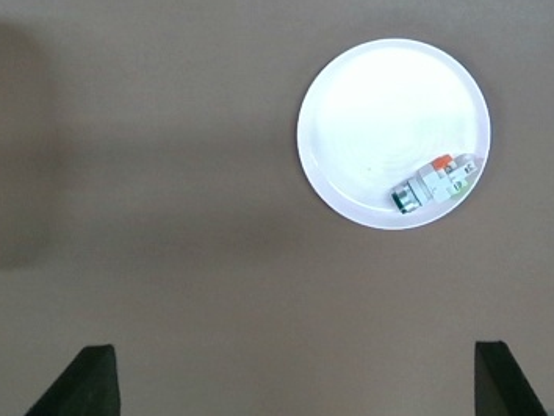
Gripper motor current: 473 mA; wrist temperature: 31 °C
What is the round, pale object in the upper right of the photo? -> It is a white plate.
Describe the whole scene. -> A white plate sits on a plain brownish-grey surface, with a small, mostly white and grey device with an orange part lying near its lower right edge. Two dark gripper tips show at the bottom corners, and soft shadows fall across the left side. The rest of the surface is empty.
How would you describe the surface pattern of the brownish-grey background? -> Plain, with no printed pattern
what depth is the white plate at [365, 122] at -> 59.2 cm
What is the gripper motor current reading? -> The gripper motor current is 473 mA.
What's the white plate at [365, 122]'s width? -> 18.6 cm
